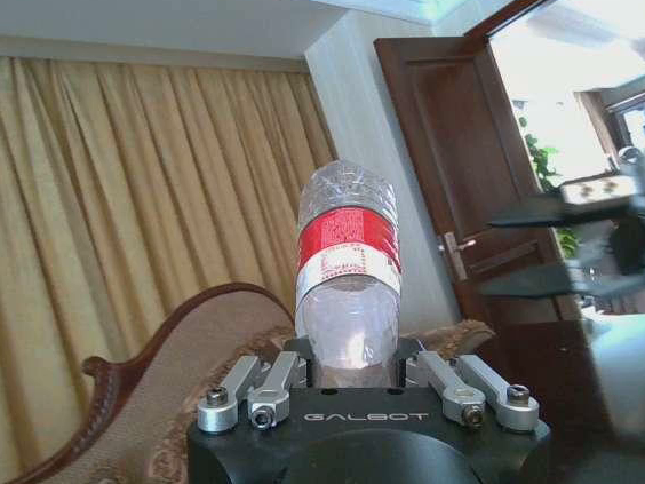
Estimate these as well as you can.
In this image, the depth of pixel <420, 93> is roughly 89.1 inches.
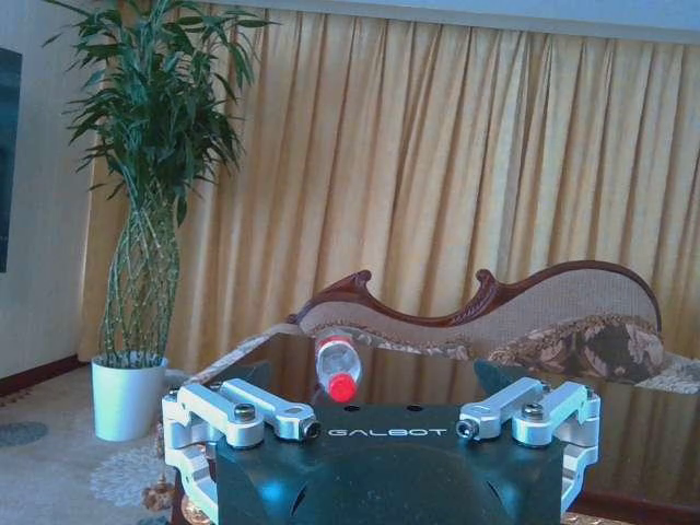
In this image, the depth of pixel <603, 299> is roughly 74.4 inches.
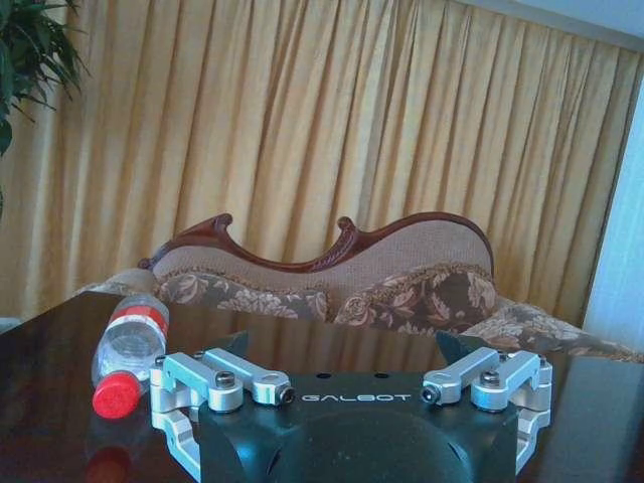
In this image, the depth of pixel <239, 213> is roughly 90.0 inches.
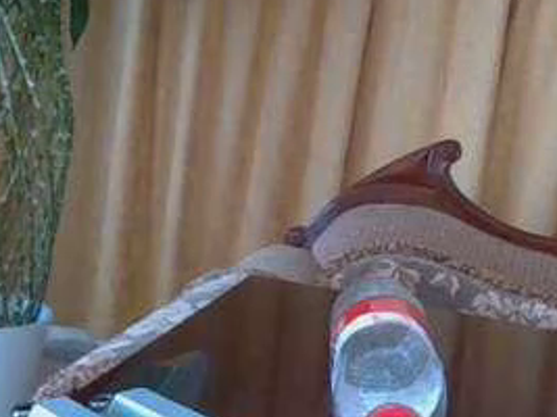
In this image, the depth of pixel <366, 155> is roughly 96.1 inches.
